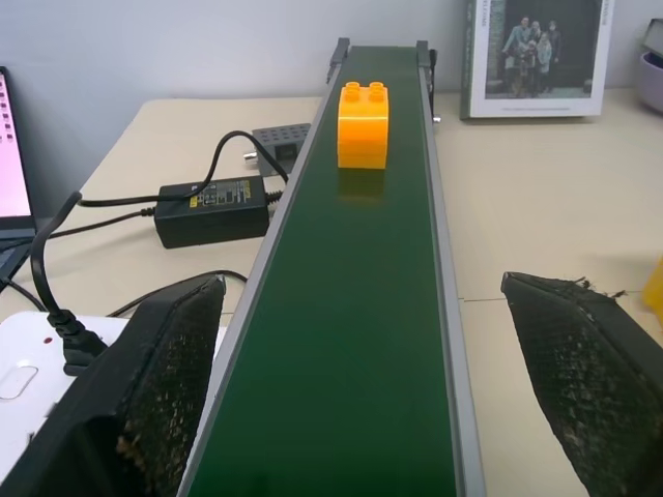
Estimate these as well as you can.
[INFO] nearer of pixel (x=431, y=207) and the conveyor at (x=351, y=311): The conveyor at (x=351, y=311)
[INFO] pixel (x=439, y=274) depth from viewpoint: 205 mm
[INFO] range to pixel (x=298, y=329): 180 mm
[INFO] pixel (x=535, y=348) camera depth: 87 mm
